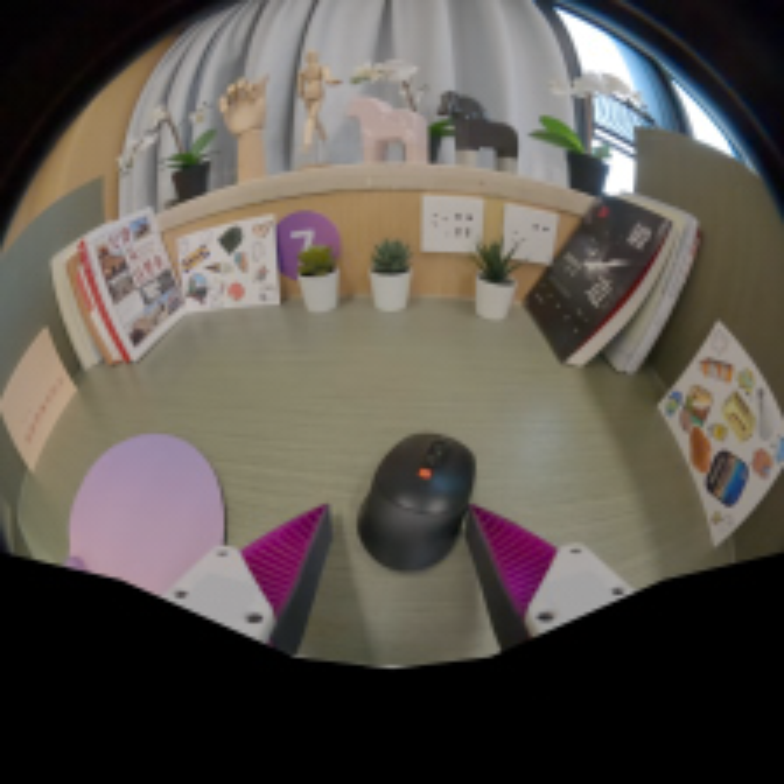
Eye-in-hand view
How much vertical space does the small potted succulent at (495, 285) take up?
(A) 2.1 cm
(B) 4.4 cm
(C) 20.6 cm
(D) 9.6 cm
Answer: D
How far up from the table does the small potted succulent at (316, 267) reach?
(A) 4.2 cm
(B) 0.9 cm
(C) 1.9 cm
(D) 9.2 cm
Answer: D
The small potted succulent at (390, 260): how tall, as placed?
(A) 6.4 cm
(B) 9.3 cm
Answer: B
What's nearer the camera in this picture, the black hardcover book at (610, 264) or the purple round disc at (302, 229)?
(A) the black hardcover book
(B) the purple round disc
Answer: A
